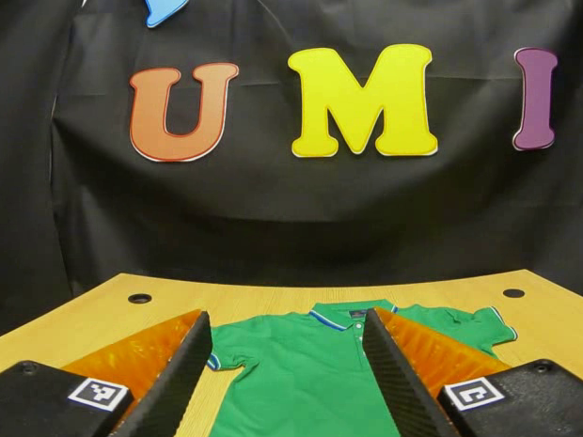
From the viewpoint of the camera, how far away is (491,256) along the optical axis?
2.120ft

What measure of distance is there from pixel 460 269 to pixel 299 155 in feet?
1.667

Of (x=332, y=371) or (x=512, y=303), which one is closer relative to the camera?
(x=332, y=371)

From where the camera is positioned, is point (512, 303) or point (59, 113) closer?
point (512, 303)

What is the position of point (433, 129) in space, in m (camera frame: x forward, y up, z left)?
(0.573, 0.210, -0.311)

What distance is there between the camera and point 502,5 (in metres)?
0.415

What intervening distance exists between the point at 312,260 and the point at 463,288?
0.368 meters

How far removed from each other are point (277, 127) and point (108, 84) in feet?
1.636

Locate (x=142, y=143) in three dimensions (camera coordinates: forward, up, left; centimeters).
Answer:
(66.1, 20.0, 37.2)

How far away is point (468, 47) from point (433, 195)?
402mm

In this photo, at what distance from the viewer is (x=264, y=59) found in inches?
23.77

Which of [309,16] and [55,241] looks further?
[55,241]

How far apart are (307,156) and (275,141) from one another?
0.271 ft

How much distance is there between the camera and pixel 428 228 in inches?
25.44

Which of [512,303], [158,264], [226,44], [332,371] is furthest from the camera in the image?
[158,264]

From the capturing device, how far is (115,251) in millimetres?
759

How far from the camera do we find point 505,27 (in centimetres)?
43.9

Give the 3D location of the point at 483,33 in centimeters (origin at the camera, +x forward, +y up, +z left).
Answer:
(46.4, 46.3, -45.5)

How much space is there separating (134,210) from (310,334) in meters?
0.559

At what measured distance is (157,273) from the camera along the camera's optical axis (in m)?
0.764

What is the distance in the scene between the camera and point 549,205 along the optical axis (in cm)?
57.4

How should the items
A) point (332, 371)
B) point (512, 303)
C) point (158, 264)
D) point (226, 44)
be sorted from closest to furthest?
point (332, 371) → point (512, 303) → point (226, 44) → point (158, 264)

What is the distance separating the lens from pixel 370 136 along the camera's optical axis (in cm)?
61.1
